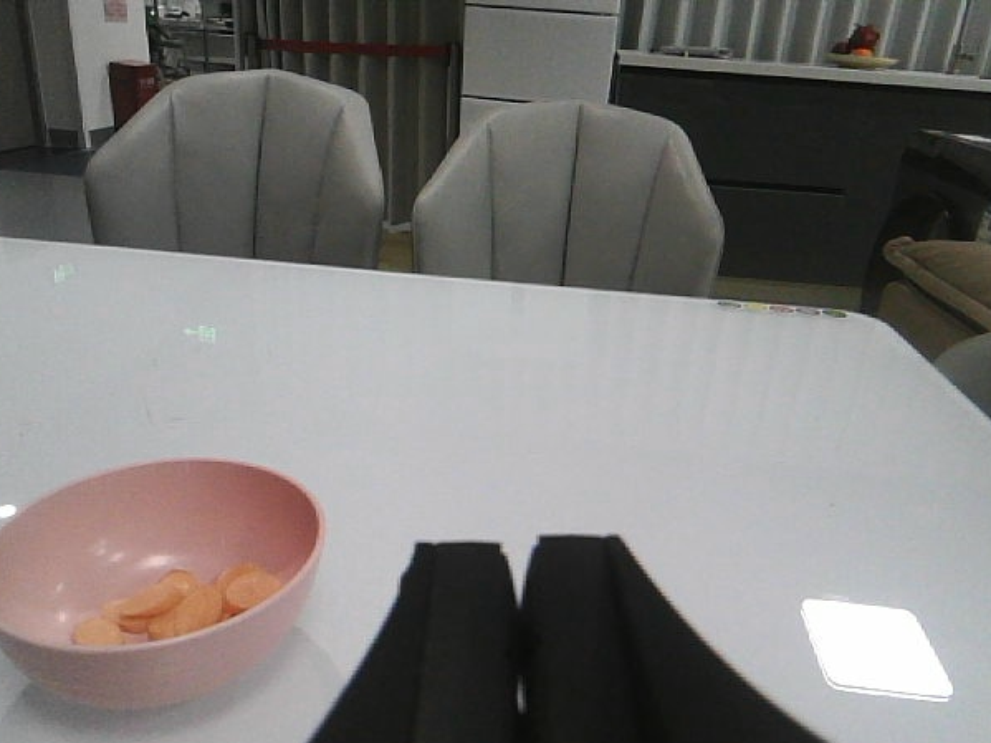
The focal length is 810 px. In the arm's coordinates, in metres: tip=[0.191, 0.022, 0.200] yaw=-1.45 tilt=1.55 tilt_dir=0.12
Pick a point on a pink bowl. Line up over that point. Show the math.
Pink bowl: at (95, 541)
Where the gripper would land: (520, 602)
Offset right in the image ≈ -0.187 m
Offset up in the image ≈ 0.220 m
Image right, in the arm's axes = (cos(yaw), sin(yaw)) = (cos(-1.45), sin(-1.45)) = (0.121, -0.993)
Image up, in the arm's axes = (-sin(yaw), cos(yaw)) = (0.993, 0.121)
Move = offset right · image right + offset up · image up = -0.187 · (0.121, -0.993) + 0.220 · (0.993, 0.121) = (0.196, 0.212) m
Goal = tip + move = (0.191, 0.022) + (0.196, 0.212) = (0.387, 0.234) m
Distance to move = √(0.196² + 0.212²) = 0.289 m
Lined up already (within 0.02 m)? 0.289 ≥ 0.02, so no
